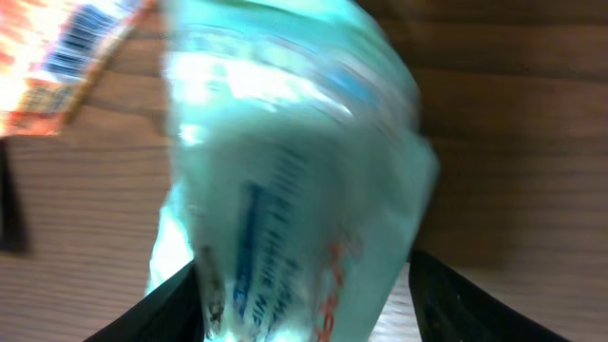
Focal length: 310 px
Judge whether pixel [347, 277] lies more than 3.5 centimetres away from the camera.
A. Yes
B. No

A. Yes

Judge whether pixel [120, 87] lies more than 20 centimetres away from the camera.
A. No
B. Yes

A. No

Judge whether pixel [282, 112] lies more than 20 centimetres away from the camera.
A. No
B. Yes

A. No

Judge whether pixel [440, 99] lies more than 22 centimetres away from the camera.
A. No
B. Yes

A. No

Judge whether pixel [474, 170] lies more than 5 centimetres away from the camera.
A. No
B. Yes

B. Yes

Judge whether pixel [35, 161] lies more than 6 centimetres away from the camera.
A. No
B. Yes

B. Yes

